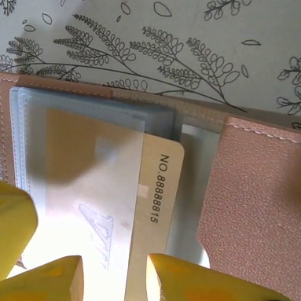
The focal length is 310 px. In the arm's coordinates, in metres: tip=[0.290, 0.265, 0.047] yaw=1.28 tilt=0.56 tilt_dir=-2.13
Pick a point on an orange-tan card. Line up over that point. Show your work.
Orange-tan card: at (155, 199)
Spot straight below the gripper: (140, 241)
Error right in the image ≈ 0.005 m
Error up in the image ≈ 0.017 m
Image right, in the arm's axes = (cos(yaw), sin(yaw)) = (cos(1.28), sin(1.28)) = (0.287, 0.958)
Image up, in the arm's axes = (-sin(yaw), cos(yaw)) = (-0.958, 0.287)
Move = error right × image right + error up × image up = 0.005 × (0.287, 0.958) + 0.017 × (-0.958, 0.287) = (-0.015, 0.010) m
Goal = tip + move = (0.290, 0.265) + (-0.015, 0.010) = (0.275, 0.275) m
Length of the move = √((-0.015)² + 0.010²) = 0.018 m
Lined up before moving (within 0.02 m)? 0.018 < 0.02, so yes
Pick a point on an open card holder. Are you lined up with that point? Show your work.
Open card holder: at (282, 215)
Spot straight below the gripper: (140, 241)
Error right in the image ≈ 0.042 m
Error up in the image ≈ 0.018 m
Image right, in the arm's axes = (cos(yaw), sin(yaw)) = (cos(1.28), sin(1.28)) = (0.287, 0.958)
Image up, in the arm's axes = (-sin(yaw), cos(yaw)) = (-0.958, 0.287)
Move = error right × image right + error up × image up = 0.042 × (0.287, 0.958) + 0.018 × (-0.958, 0.287) = (-0.005, 0.045) m
Goal = tip + move = (0.290, 0.265) + (-0.005, 0.045) = (0.285, 0.310) m
Length of the move = √((-0.005)² + 0.045²) = 0.045 m
Lined up (within 0.02 m)? 0.045 ≥ 0.02, so no
